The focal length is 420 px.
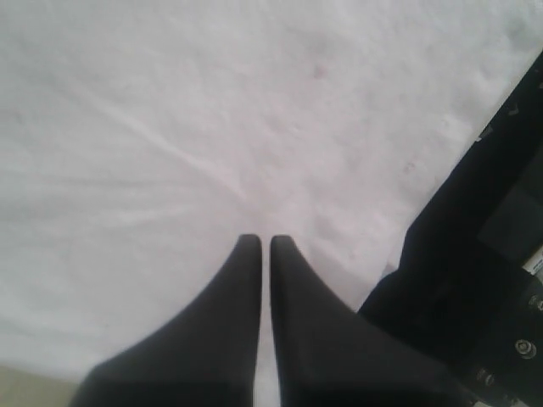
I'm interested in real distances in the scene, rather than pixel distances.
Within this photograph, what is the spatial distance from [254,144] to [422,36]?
3.95 inches

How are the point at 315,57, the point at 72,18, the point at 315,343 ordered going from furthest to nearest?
the point at 315,57
the point at 72,18
the point at 315,343

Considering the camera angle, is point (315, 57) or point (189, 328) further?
point (315, 57)

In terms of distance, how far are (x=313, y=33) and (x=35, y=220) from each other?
0.131m

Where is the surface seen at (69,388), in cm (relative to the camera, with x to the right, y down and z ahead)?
(-7.9, 8.1, 16.7)

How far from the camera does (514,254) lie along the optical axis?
1.256ft

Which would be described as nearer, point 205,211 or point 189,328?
point 189,328

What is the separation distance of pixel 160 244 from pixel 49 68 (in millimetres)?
76

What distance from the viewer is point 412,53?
0.204 m

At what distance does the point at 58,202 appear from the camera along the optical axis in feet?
0.500

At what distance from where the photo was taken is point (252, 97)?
17.5cm

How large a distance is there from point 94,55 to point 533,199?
1.183 feet

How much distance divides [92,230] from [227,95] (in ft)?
0.243

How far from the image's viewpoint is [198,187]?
0.567 feet

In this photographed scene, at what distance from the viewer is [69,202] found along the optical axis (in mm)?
154

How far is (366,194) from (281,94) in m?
0.069

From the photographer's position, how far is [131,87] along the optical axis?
15.4 centimetres

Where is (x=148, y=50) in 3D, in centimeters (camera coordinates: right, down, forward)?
(-4.4, -4.9, 15.3)

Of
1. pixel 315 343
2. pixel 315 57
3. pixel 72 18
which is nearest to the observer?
pixel 315 343

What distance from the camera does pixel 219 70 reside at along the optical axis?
6.53 inches

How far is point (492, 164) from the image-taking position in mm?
342

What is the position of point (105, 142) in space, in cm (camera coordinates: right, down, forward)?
(-6.0, -1.6, 15.5)
